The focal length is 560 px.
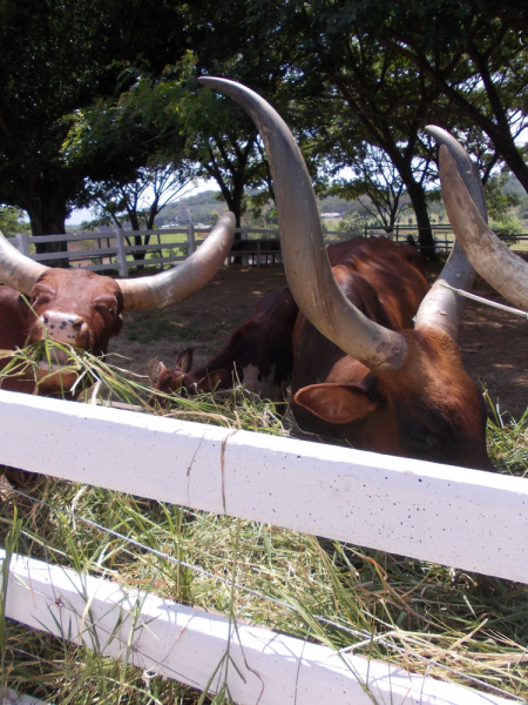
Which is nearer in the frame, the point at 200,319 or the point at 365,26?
the point at 365,26

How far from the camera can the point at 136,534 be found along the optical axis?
2.17m

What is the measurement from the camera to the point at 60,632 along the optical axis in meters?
1.69

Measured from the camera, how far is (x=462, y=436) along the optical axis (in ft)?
7.89

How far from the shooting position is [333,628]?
1.81 metres

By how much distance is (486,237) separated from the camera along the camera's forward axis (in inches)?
94.4

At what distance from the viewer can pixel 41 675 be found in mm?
1805

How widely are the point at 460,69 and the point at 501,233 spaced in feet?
36.7

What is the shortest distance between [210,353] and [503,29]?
873 cm

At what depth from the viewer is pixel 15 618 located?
69.2 inches

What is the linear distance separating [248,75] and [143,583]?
9339 mm

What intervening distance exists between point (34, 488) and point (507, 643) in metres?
1.89

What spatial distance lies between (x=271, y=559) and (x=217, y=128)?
25.2ft

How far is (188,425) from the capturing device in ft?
4.72

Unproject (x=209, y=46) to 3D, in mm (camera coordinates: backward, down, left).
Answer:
(-11297, -6163, 1100)

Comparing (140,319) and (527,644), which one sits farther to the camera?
(140,319)

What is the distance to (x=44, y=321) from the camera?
2.93 metres

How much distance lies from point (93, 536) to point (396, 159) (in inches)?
689

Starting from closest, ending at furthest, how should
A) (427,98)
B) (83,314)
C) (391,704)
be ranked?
(391,704)
(83,314)
(427,98)

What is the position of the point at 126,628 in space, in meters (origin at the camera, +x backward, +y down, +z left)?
(-1.58, 0.78, 0.39)

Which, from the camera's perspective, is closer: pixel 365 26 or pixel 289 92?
pixel 365 26

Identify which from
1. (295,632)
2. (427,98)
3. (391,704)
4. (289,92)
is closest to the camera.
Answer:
(391,704)

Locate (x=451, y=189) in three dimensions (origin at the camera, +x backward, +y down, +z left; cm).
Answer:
(-235, -68, -79)
